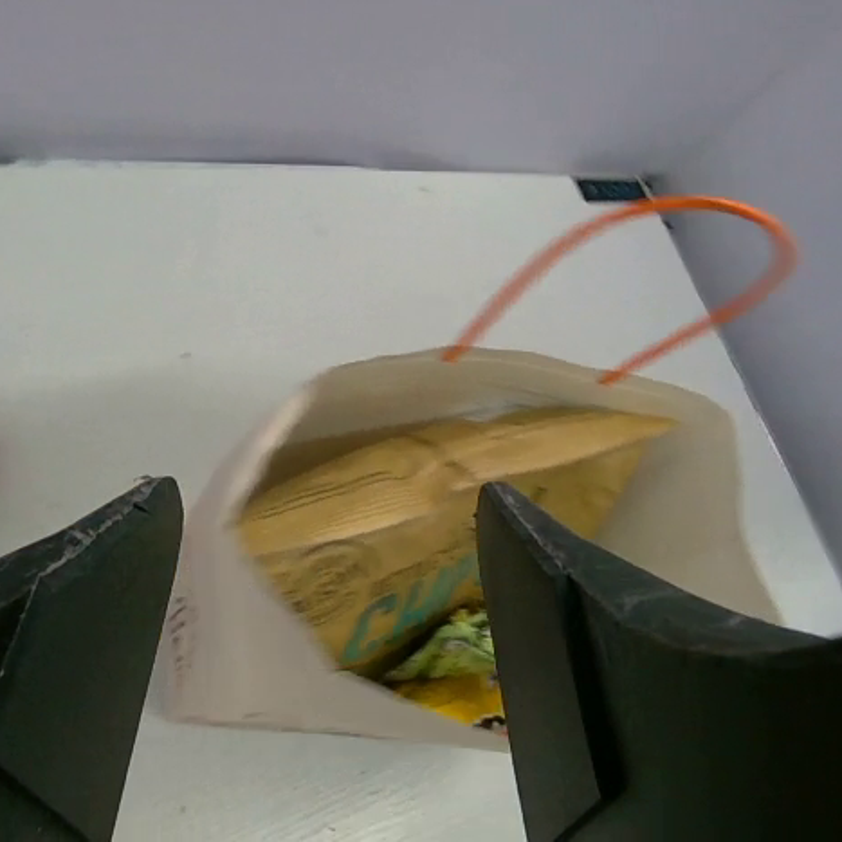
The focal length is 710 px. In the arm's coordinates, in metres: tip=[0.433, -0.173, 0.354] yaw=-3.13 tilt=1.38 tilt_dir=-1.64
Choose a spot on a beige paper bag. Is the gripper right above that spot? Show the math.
Beige paper bag: pixel (249, 666)
Where the gripper would land: (239, 577)
Gap right in the picture ≈ 0.012 m
Gap up in the picture ≈ -0.021 m
Picture right, in the arm's axes = (cos(yaw), sin(yaw)) = (cos(-3.13), sin(-3.13)) = (-1.000, -0.012)
Picture up, in the arm's axes = (-sin(yaw), cos(yaw)) = (0.012, -1.000)
Move = gap right × picture right + gap up × picture up = 0.012 × (-1.000, -0.012) + (-0.021) × (0.012, -1.000) = (-0.012, 0.021) m
Goal = tip + move = (0.433, -0.173) + (-0.012, 0.021) = (0.421, -0.152) m
Distance to move = √((-0.012)² + 0.021²) = 0.024 m
Lined up (within 0.02 m)? 0.024 ≥ 0.02, so no
